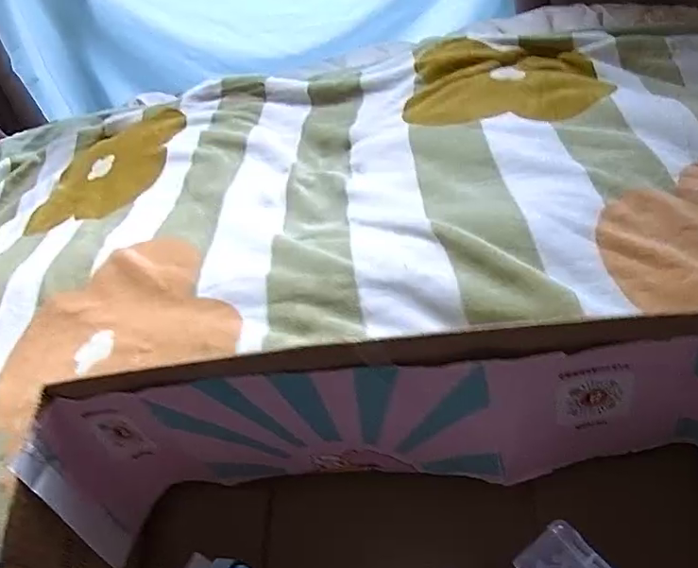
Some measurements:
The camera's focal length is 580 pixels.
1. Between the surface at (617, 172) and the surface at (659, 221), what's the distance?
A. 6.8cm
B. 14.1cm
A.
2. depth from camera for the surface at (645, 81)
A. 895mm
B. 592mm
B.
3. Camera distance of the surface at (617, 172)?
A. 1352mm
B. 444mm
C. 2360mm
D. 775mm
B.
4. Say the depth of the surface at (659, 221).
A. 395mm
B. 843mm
A.
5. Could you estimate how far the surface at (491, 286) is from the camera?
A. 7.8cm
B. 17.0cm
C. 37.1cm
C.
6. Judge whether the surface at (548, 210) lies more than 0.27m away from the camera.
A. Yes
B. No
A.
